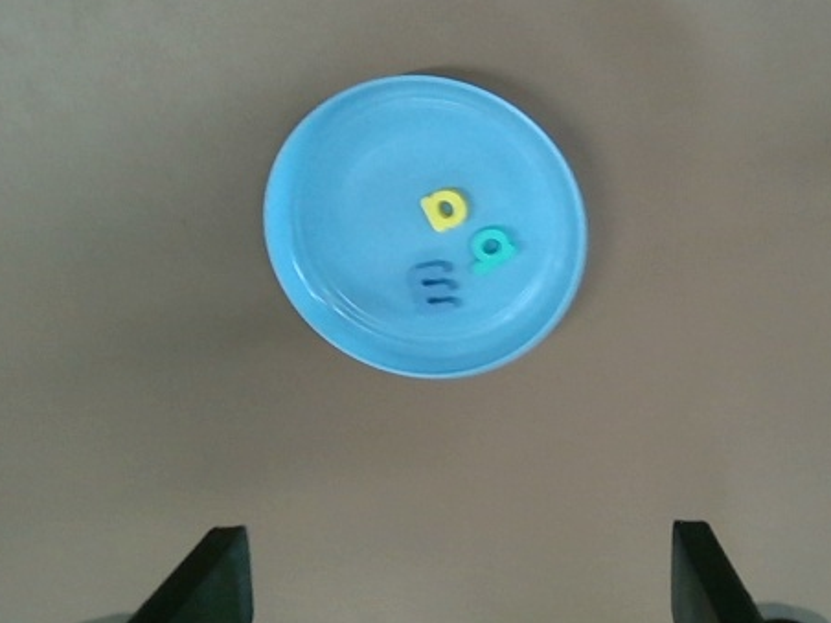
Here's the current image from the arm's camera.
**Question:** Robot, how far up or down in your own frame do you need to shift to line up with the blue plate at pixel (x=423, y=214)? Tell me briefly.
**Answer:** The blue plate at pixel (x=423, y=214) is 7.0 cm up.

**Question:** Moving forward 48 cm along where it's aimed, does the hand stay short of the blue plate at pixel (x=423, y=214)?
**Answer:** No.

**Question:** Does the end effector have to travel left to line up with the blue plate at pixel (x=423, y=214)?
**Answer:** Yes.

